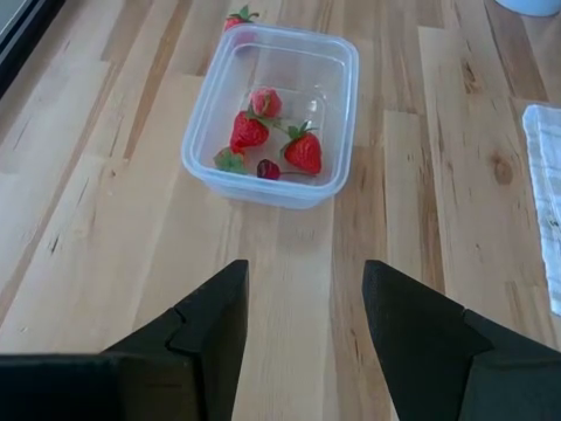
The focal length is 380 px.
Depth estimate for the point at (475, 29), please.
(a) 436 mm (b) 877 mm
a
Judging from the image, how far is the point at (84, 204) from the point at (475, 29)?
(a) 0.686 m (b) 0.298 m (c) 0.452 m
c
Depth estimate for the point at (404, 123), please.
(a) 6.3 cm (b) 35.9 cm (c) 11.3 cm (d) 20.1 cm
b
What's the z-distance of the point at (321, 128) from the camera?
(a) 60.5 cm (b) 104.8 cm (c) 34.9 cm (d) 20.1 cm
c
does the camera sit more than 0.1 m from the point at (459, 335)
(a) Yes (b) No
b
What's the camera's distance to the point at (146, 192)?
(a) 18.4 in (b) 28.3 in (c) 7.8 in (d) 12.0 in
d
